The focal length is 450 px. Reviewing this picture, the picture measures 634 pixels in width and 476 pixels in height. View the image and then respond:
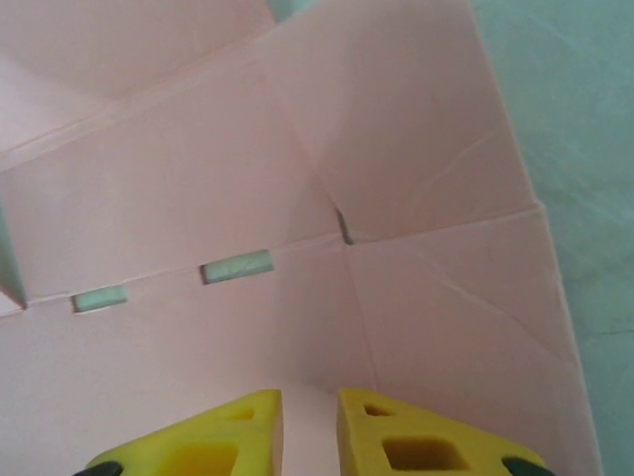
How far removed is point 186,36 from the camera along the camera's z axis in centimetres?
10.4

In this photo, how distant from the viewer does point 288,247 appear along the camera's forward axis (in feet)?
0.336

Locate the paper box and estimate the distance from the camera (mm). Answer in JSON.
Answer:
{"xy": [399, 161], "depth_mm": 91}

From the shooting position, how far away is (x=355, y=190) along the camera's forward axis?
0.312 feet

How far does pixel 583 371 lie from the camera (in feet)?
0.282

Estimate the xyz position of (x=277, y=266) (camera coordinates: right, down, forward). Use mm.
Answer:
(-9, 7, 104)

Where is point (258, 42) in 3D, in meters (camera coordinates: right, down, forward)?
(-0.013, -0.043, 0.099)

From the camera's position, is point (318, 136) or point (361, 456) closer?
point (361, 456)

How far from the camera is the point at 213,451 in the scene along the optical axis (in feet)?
0.231

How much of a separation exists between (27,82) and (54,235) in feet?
0.135

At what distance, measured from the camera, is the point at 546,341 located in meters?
0.087

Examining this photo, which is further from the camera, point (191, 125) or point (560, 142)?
point (191, 125)

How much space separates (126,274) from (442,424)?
0.086m

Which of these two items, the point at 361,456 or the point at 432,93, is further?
the point at 432,93

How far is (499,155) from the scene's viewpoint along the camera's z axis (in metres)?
0.086

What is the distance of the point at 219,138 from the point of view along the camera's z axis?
10.4 cm

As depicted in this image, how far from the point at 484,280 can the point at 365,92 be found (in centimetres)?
4.4

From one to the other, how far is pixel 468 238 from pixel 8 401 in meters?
0.146
